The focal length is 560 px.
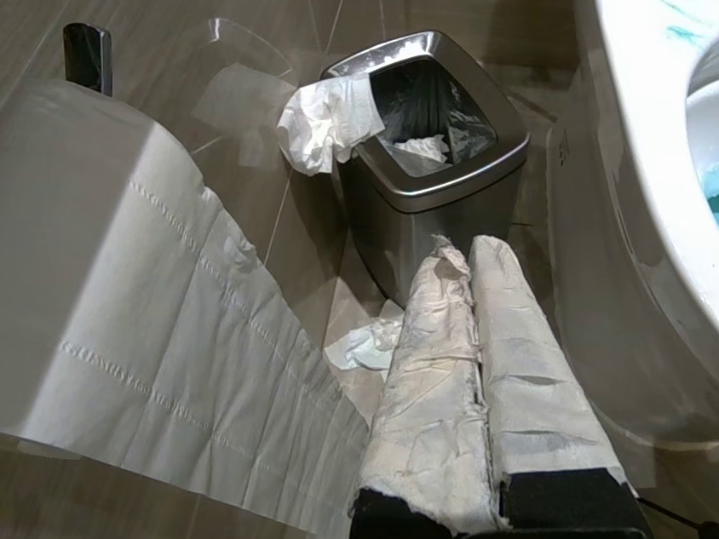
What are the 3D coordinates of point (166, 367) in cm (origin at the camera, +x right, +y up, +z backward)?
(-6.8, -3.5, -20.5)

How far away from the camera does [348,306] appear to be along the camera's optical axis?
0.826 m

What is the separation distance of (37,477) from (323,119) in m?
0.431

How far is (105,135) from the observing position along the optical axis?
182 millimetres

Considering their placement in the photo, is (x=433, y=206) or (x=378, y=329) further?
(x=378, y=329)

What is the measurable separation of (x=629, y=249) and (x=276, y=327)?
0.279m

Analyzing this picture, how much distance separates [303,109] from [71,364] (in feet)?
1.569

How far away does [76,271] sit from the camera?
16.8 cm

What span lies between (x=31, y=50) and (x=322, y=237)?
506 mm

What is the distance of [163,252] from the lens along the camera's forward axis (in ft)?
0.642

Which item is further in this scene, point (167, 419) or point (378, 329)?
point (378, 329)

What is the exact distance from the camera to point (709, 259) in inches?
13.78

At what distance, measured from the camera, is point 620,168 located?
0.420m

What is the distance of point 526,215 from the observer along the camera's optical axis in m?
0.905

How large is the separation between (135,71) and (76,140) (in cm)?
18.0

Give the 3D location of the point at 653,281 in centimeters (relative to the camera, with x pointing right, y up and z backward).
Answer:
(21.0, -0.8, -37.7)

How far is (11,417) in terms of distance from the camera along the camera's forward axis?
0.151m

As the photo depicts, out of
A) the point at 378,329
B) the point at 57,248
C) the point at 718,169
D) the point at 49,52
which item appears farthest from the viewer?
the point at 378,329

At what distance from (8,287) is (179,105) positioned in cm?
25.3

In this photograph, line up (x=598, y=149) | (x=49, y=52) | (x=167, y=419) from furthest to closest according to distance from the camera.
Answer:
(x=598, y=149), (x=49, y=52), (x=167, y=419)

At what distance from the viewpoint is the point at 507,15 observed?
1.026 meters

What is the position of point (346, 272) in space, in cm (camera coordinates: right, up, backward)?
(-1.8, -0.4, -85.0)

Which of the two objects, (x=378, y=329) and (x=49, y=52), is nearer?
(x=49, y=52)
